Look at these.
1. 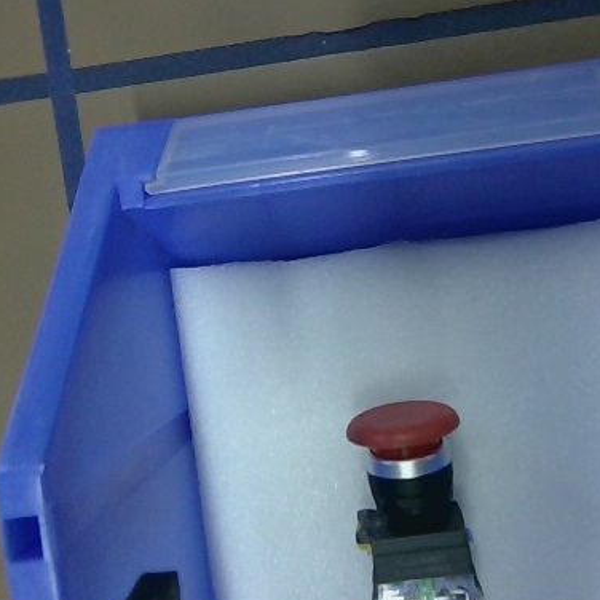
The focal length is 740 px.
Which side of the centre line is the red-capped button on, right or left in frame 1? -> Right.
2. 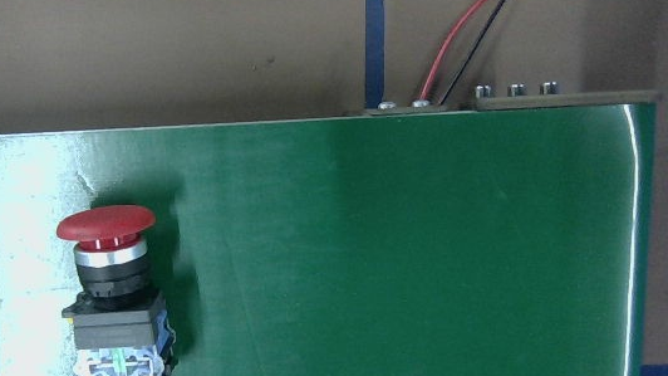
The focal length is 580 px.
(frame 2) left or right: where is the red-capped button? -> Left.
